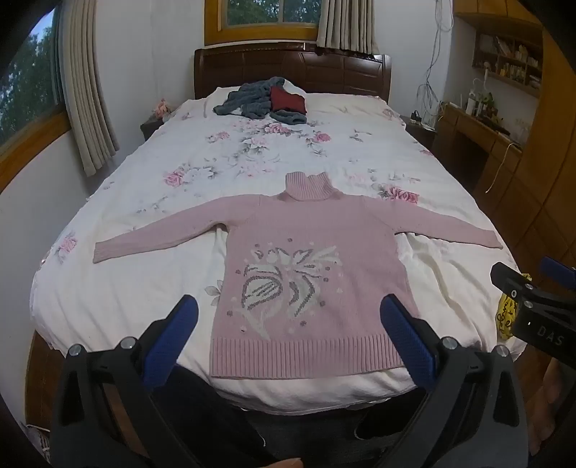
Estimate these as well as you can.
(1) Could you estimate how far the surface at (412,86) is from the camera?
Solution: Around 159 cm
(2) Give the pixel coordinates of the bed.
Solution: (108,306)
